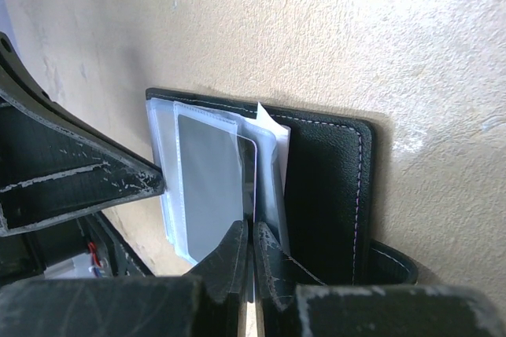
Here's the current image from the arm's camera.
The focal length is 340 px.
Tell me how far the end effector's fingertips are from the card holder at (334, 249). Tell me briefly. Measured from the fingertips, the card holder at (334, 249) is 3.9 cm away.
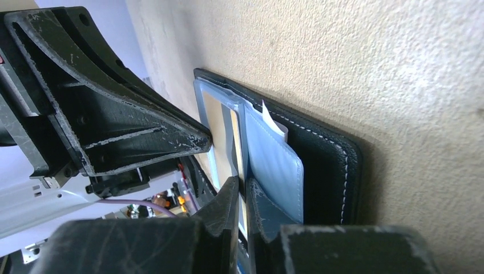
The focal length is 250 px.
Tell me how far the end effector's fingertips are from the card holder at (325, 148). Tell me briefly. Measured from the fingertips, the card holder at (325, 148) is 7.7 cm away.
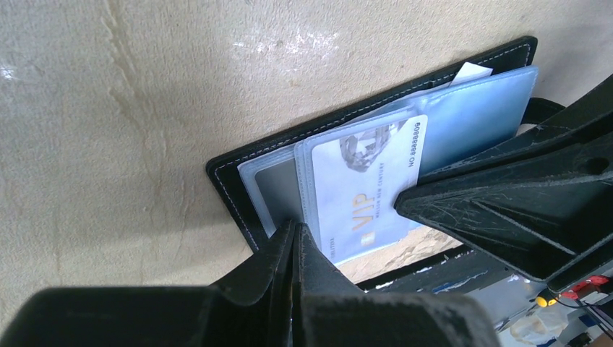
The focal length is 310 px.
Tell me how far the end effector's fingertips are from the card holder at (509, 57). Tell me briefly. Measured from the fingertips, the card holder at (509, 57) is 12.8 cm away.
